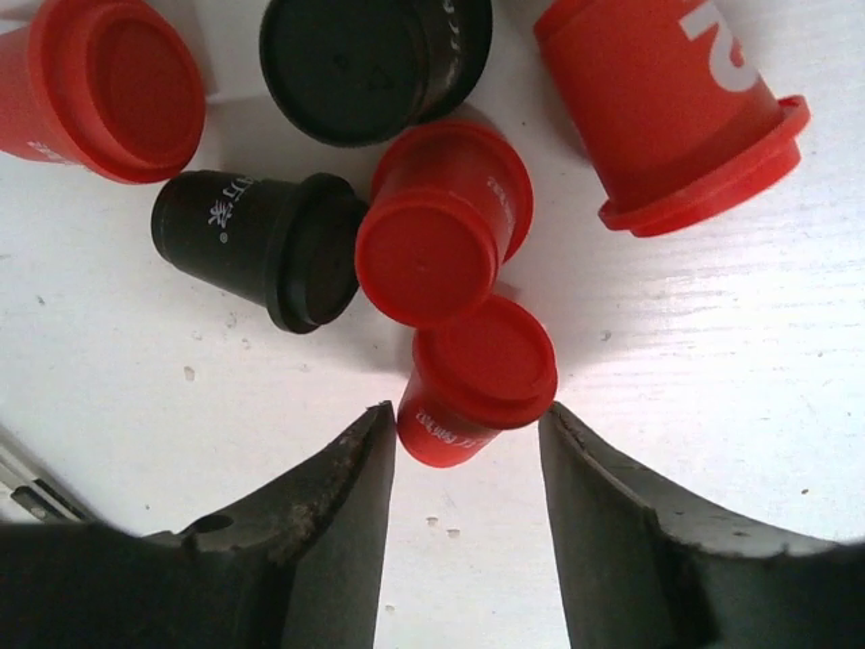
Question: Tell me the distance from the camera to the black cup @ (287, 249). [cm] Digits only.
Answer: 10.7

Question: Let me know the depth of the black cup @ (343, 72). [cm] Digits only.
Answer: 7.6

